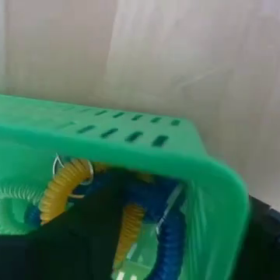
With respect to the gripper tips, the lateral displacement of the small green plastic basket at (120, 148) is 1.4cm left.
